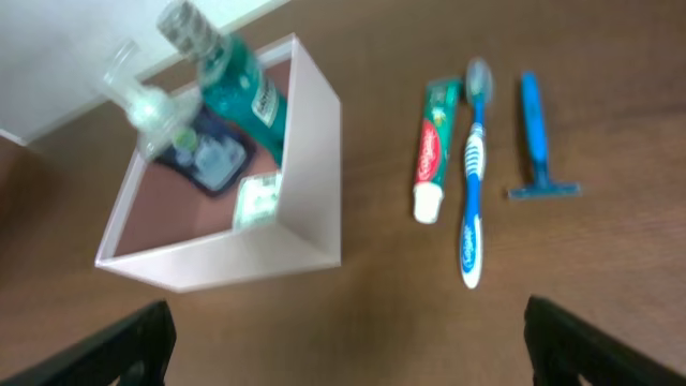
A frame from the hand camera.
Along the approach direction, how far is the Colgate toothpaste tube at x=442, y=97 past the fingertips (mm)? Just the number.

249

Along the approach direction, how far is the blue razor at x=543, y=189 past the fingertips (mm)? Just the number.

149

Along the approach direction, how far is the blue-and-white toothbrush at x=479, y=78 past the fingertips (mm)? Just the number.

235

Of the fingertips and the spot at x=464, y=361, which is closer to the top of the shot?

the fingertips

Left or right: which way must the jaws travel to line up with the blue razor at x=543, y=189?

right

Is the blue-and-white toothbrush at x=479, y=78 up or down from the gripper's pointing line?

up

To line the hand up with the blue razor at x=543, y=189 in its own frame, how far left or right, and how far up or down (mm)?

right by 141, down by 27

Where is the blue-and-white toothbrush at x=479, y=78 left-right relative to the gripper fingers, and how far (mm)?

right by 117

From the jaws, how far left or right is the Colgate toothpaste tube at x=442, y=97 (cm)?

right by 9.1

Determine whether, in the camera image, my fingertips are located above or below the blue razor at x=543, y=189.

below

